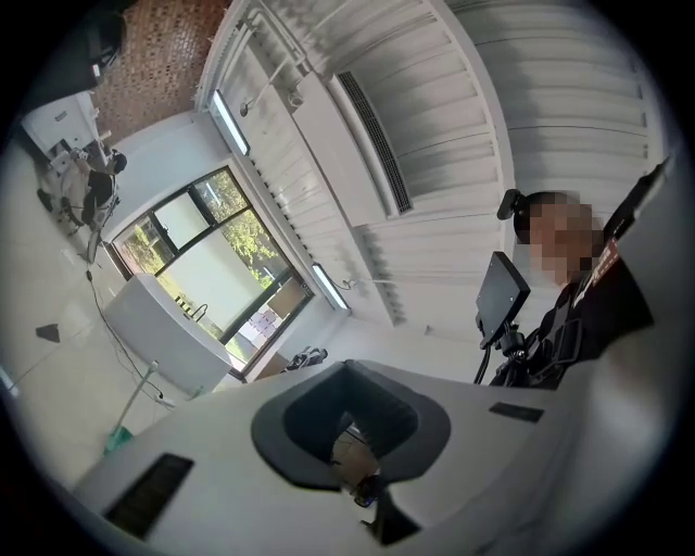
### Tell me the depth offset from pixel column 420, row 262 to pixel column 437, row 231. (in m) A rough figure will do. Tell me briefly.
-0.7 m.

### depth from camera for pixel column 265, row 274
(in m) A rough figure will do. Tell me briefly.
Roughly 5.6 m from the viewpoint.

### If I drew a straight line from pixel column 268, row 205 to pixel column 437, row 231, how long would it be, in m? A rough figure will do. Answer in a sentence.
It comes to 4.9 m.

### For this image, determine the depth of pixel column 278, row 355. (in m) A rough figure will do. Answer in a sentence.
It's roughly 5.3 m from the lens.

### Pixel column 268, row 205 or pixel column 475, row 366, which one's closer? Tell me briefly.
Pixel column 475, row 366, I think.

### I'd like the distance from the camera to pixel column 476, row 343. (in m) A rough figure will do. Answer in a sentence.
Pixel column 476, row 343 sits about 4.2 m away.

